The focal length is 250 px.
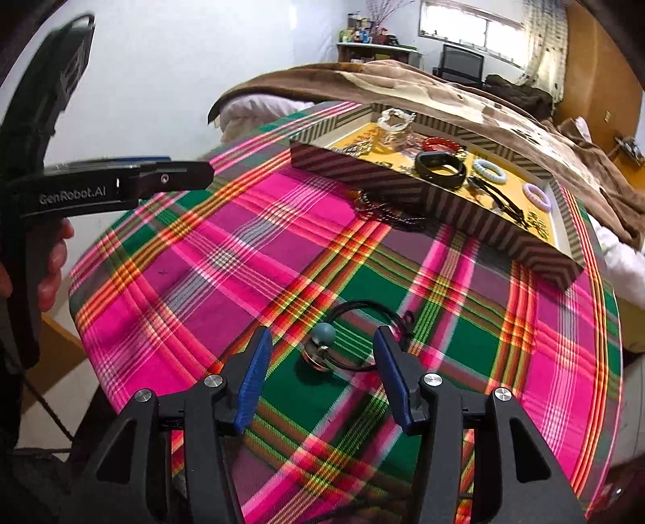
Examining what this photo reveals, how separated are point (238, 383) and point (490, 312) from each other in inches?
6.47

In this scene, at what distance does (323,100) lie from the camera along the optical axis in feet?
1.77

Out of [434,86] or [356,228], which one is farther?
[434,86]

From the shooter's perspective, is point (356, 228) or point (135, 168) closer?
point (135, 168)

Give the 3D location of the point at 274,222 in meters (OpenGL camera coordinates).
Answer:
(-0.039, 0.040, -0.203)

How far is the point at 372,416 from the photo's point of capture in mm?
111

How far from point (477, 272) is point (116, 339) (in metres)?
0.28

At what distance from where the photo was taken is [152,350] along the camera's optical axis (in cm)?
13.1

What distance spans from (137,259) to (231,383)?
0.18 m

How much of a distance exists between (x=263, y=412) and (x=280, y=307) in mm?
65

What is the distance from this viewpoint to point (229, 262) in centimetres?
17.7

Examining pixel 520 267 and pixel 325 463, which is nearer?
pixel 325 463

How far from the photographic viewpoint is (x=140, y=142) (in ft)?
2.86

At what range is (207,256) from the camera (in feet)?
0.59

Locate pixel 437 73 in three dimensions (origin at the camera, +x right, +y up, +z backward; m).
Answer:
(1.112, 1.874, -1.603)

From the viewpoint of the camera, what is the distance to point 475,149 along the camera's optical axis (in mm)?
302

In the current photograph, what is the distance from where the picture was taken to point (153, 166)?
0.327ft
